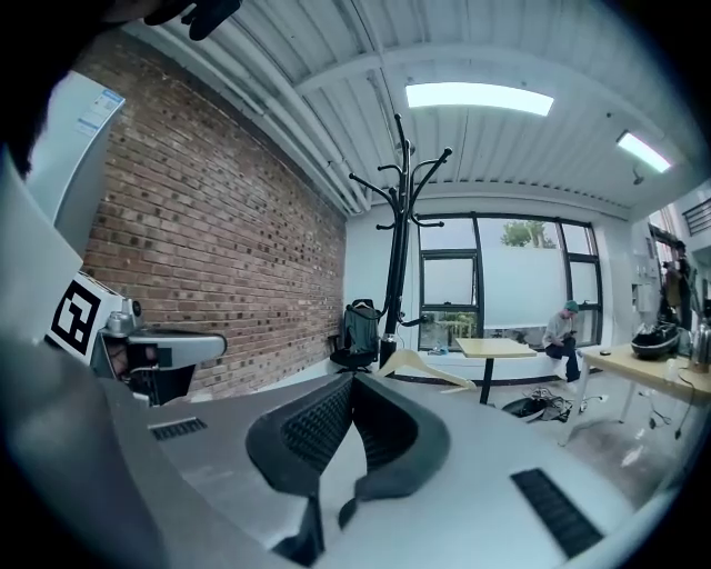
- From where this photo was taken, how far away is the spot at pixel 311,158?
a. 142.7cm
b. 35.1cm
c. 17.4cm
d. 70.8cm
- a
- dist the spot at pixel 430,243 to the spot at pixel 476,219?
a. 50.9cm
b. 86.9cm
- b
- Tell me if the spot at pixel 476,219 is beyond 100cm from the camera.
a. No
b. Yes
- b
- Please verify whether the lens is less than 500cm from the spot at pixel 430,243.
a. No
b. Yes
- b
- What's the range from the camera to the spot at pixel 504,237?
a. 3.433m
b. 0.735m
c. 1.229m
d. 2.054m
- d
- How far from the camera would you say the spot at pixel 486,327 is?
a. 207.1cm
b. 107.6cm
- a
